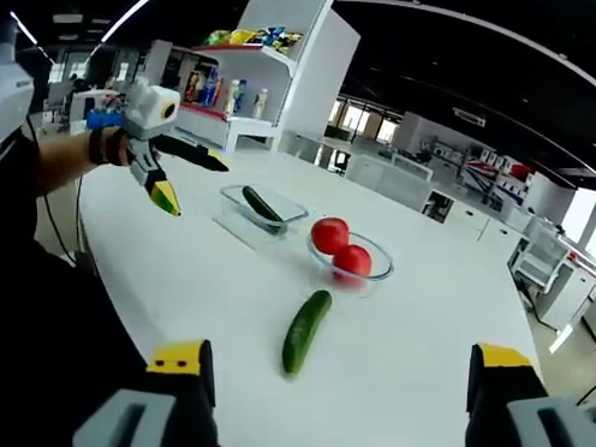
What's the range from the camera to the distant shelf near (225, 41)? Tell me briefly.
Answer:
116.5 cm.
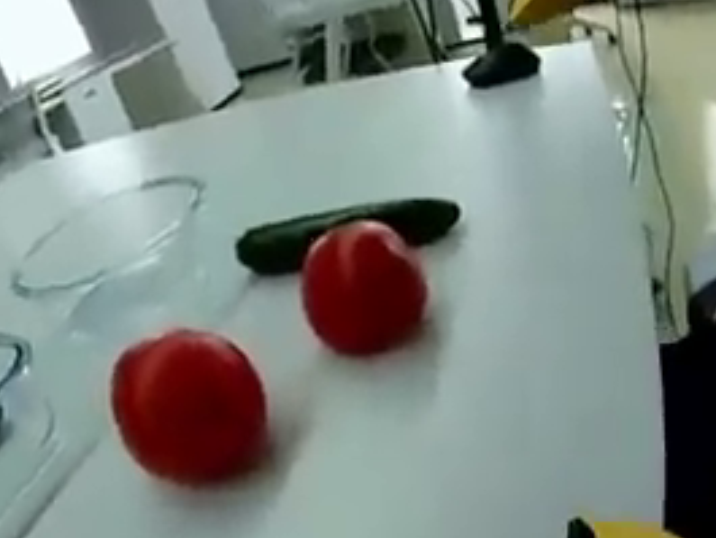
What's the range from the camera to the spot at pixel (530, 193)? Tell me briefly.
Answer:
39.3 cm.
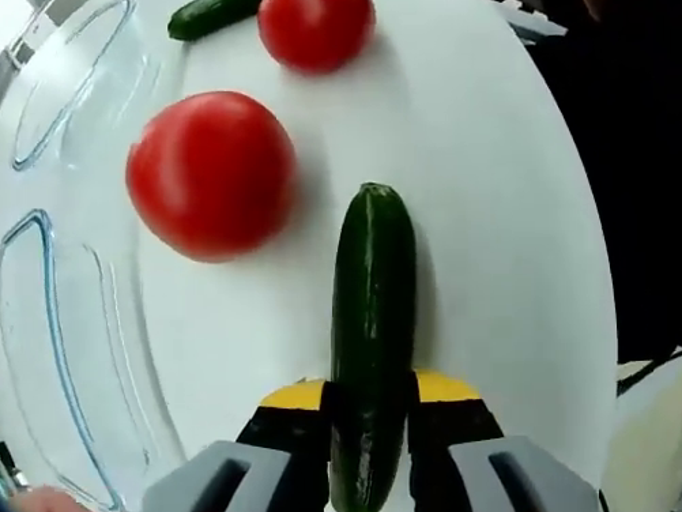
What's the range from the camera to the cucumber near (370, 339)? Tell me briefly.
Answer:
9.7 cm.
